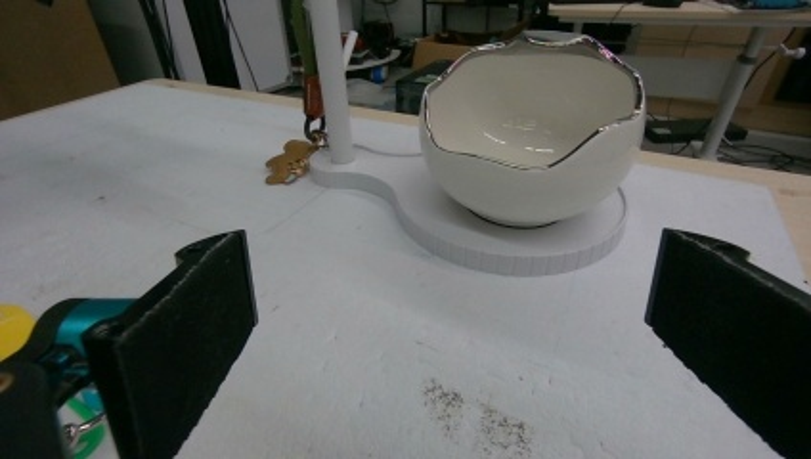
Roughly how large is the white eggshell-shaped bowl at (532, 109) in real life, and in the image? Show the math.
Real size ≈ 12.2 cm
Opposite edges: (421, 131), (641, 131)
Size in pixels = 641 - 421 = 220 px
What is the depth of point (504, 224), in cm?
27.4
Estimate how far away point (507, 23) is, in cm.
280.9
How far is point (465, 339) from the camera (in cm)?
21.5
